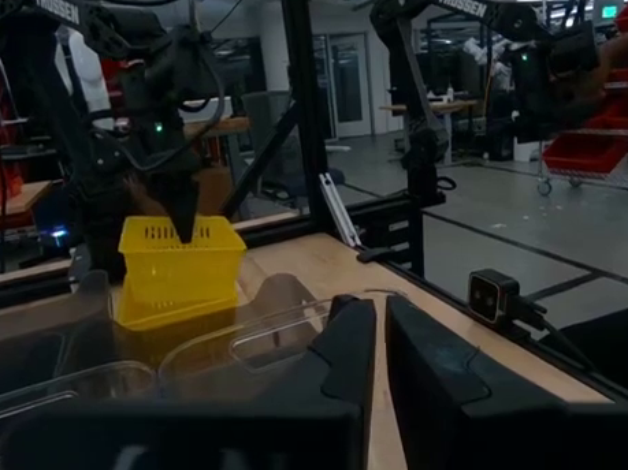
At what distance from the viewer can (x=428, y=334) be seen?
8.2 cm

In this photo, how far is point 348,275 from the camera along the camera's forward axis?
647 mm

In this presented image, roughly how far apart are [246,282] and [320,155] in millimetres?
280

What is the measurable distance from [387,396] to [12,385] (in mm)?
377

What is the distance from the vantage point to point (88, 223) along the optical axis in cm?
68.6

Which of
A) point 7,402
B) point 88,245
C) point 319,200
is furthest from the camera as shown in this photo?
point 319,200

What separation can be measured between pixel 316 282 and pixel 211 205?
79.06 inches

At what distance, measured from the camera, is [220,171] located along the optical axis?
8.302 ft

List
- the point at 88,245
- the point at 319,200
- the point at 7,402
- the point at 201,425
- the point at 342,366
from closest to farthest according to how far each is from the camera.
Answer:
the point at 201,425, the point at 342,366, the point at 7,402, the point at 88,245, the point at 319,200

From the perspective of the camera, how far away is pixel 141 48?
503 mm

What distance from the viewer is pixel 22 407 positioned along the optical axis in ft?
1.374

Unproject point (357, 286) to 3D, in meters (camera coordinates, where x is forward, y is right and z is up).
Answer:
(0.607, 0.061, -0.071)

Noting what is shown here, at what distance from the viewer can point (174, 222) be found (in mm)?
545

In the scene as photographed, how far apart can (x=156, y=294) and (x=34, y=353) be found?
0.475 ft

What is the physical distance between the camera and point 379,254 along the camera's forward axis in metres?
0.693

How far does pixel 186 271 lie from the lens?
0.548m

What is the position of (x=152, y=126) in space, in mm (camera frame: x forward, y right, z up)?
(526, -185, 125)

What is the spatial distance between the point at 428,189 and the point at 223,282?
17.66 inches

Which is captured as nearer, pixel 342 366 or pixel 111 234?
pixel 342 366

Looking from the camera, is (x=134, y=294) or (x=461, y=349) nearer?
(x=461, y=349)

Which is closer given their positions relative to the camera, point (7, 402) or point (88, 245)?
point (7, 402)

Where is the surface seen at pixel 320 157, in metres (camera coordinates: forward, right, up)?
(0.803, 0.014, 0.139)

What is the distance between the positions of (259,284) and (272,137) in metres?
0.275
